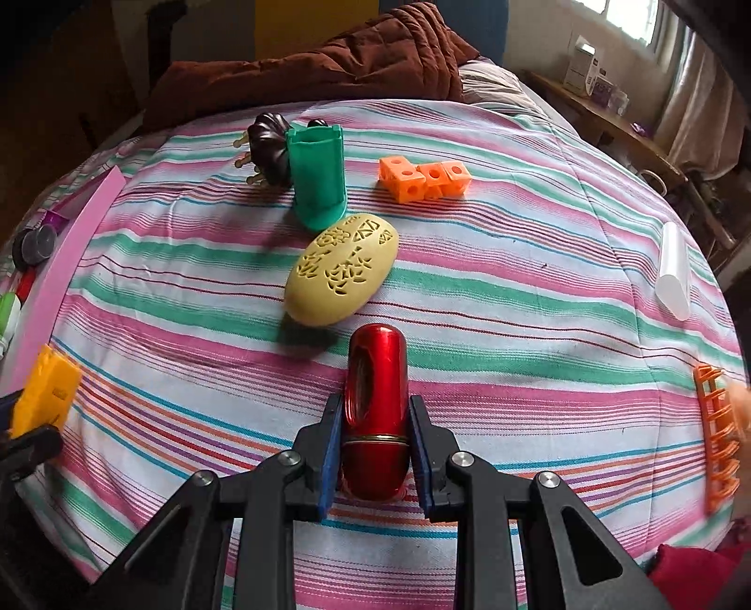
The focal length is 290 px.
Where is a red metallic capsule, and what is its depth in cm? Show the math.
Position in the image: (376, 408)
Edge pixels: (344, 412), (407, 412)
Span in the image = 407 − 344 = 63 px
Real span ≈ 2.4 cm
Distance = focal length × real span ÷ span in the image = 290 × 2.4 ÷ 63 = 11.0 cm
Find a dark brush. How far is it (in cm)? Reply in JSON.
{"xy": [268, 150], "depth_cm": 15.7}
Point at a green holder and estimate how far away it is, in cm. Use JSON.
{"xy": [317, 179], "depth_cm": 15.9}
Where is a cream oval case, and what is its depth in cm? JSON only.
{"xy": [343, 277], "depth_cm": 12.8}
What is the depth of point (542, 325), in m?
0.146
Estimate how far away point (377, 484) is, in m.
0.093
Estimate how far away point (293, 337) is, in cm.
13.8
